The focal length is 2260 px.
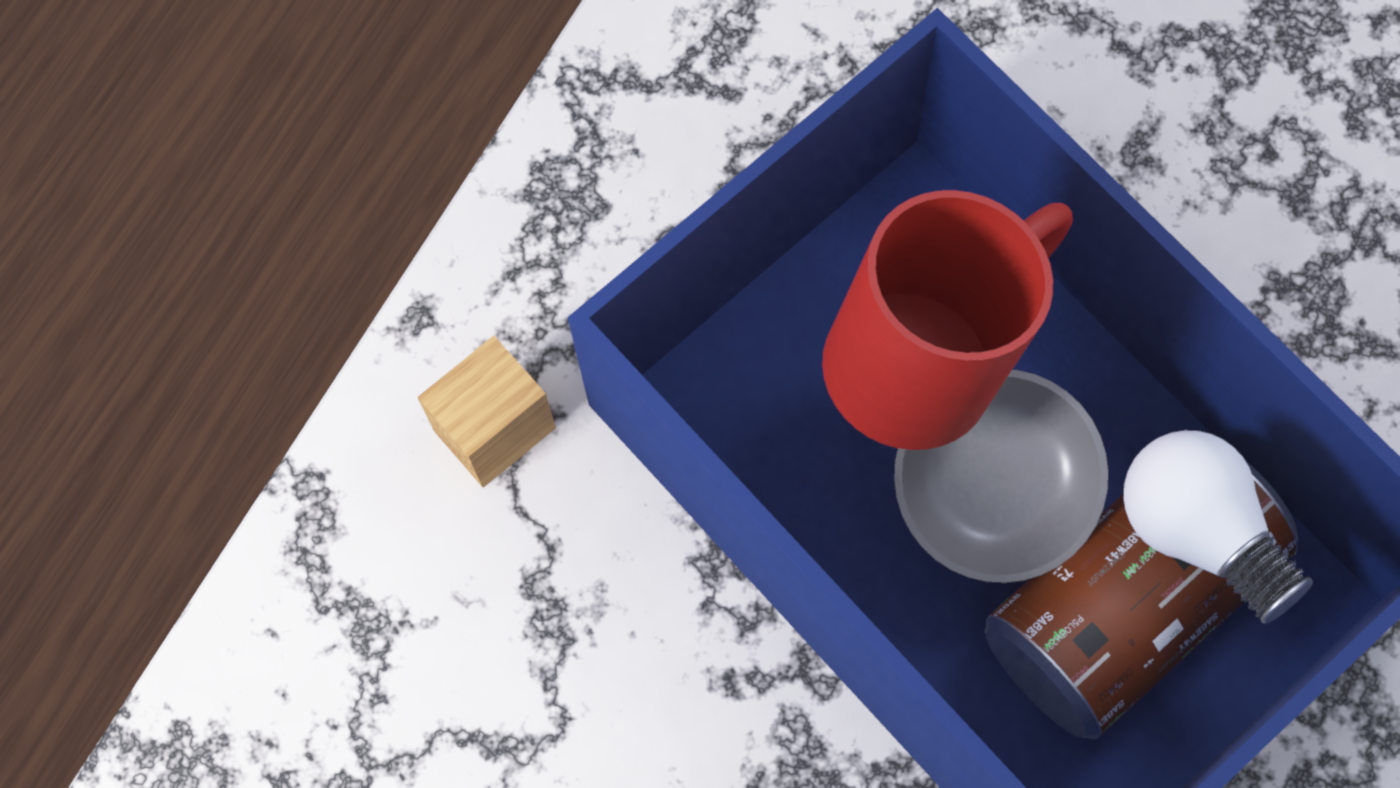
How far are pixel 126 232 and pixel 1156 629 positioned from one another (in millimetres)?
1095

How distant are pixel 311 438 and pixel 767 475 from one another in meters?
0.20

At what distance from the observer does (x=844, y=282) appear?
3.328 ft

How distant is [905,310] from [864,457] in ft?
0.30

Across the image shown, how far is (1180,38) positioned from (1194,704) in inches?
12.26

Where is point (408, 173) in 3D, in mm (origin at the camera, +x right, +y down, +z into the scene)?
(-230, -174, 1779)

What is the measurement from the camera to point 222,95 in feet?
5.92

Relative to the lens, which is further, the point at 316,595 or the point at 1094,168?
the point at 316,595

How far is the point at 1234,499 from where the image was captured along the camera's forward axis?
867 mm

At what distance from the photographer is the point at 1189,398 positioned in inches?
38.66

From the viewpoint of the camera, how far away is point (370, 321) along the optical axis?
174.4 centimetres

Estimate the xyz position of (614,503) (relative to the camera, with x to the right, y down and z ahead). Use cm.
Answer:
(-3.7, 4.8, 99.0)

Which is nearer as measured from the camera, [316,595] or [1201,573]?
[1201,573]

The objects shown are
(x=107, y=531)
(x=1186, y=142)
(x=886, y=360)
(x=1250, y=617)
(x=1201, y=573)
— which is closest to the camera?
(x=886, y=360)

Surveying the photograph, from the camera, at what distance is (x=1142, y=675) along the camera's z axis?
907mm

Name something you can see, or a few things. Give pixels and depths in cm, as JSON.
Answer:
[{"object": "block", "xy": [488, 411], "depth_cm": 94.9}, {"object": "can", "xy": [1114, 619], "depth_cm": 90.0}]

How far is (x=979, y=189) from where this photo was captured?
1012mm

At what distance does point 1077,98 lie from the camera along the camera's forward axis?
1.04 meters
